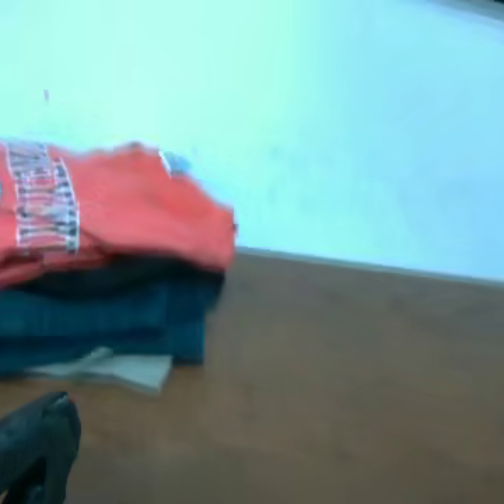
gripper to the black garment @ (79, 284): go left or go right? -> left
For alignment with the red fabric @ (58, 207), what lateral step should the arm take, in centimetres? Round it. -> left 19 cm
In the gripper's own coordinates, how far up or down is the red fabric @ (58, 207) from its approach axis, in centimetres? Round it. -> down 5 cm
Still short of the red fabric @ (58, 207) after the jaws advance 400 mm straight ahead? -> nope
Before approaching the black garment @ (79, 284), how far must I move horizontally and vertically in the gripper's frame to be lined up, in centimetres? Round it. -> left 17 cm / down 11 cm
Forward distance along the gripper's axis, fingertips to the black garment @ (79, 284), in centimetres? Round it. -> about 24 cm
